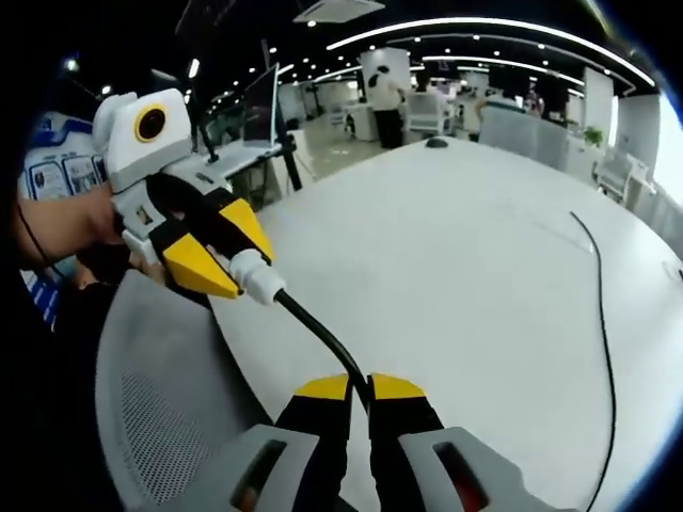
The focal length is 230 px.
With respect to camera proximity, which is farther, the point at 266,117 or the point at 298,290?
the point at 266,117

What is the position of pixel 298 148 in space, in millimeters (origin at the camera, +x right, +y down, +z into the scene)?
(-481, -1047, 1790)

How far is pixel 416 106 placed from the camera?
7.521 feet

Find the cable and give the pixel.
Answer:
(321, 334)

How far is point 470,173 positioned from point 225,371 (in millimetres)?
768

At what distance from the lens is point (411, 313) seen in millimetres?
279

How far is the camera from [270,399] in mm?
216

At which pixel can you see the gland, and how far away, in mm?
[257,275], 112 mm

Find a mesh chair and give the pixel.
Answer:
[161,428]

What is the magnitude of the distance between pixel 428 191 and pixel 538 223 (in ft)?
0.931

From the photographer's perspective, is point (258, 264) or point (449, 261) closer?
point (258, 264)

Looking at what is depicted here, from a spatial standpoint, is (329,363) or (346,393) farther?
(329,363)

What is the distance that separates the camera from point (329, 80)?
13.773 feet

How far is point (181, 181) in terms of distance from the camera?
124 mm

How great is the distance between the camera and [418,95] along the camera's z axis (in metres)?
2.173

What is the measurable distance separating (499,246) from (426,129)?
2.775 metres

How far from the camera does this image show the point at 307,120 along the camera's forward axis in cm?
474.4

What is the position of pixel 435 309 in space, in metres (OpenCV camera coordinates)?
(0.109, 0.058, 0.275)

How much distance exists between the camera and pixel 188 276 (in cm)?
10.3

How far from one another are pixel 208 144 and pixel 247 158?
972 millimetres
